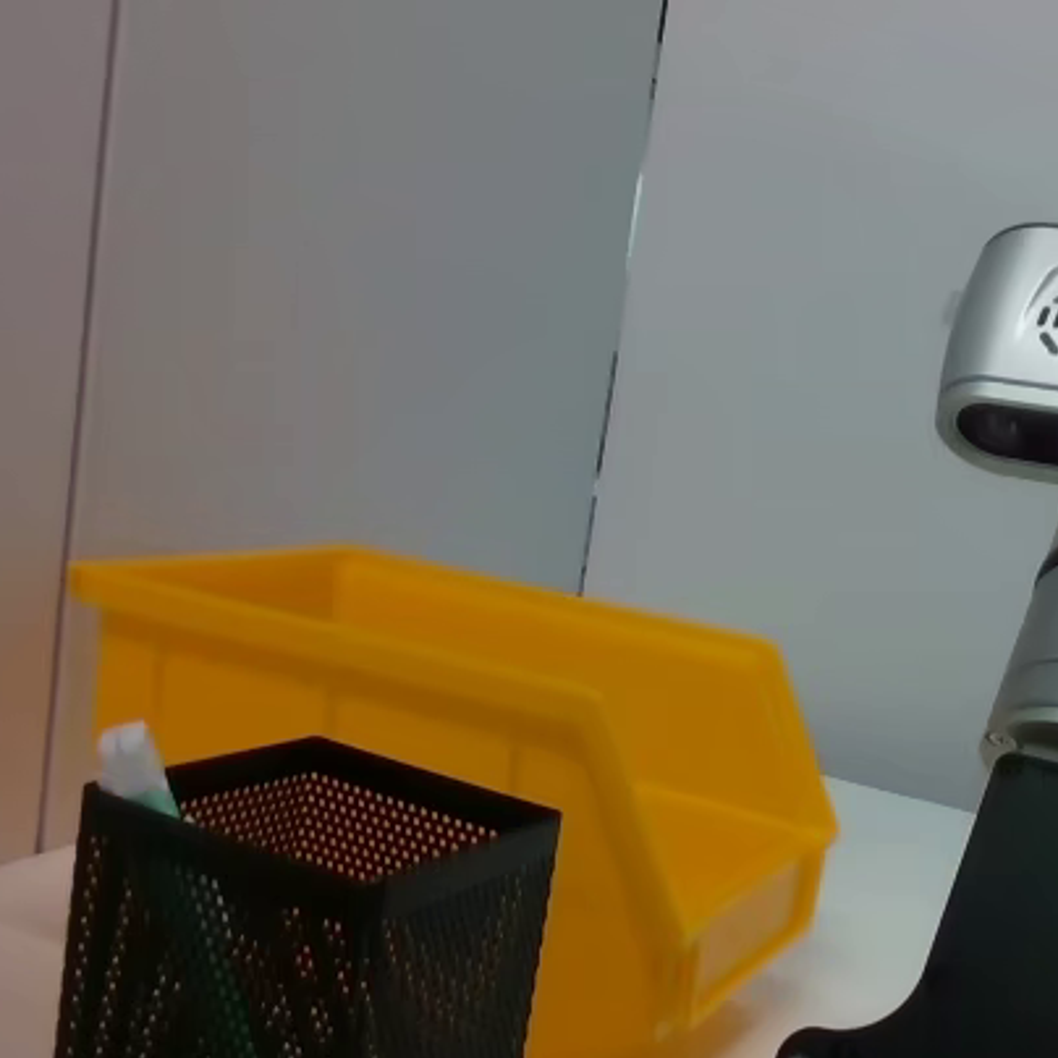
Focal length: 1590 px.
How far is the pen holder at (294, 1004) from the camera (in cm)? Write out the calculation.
Real span ≈ 9.7 cm
Edges: (65, 982), (526, 1031)
Span in the image = √((526 − 65)² + (1031 − 982)²) = 464 px
Depth = focal length × real span / span in the image = 1590 × 9.7 / 464 = 33.2 cm
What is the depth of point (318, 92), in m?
0.647
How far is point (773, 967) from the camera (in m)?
0.597
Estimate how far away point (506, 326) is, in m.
0.823
